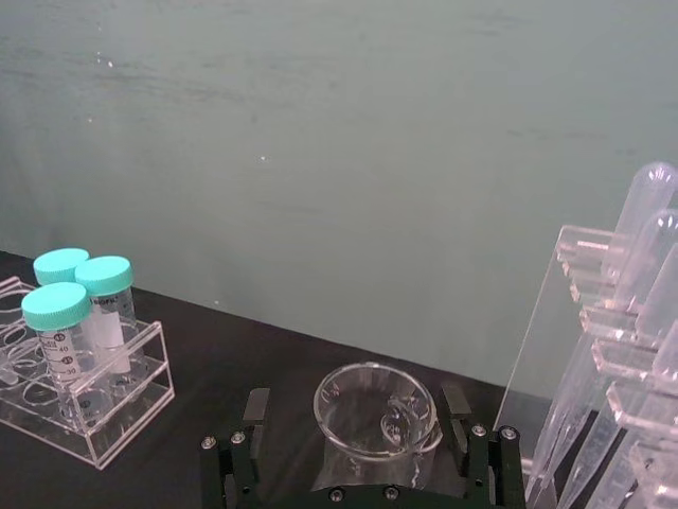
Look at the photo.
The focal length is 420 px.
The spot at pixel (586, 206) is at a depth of 605 millimetres.
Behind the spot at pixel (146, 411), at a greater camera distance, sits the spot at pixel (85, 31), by 445 millimetres.
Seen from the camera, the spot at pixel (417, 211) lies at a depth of 705 millimetres.
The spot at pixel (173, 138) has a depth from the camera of 805 millimetres.
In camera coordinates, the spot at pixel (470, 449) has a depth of 127 millimetres.
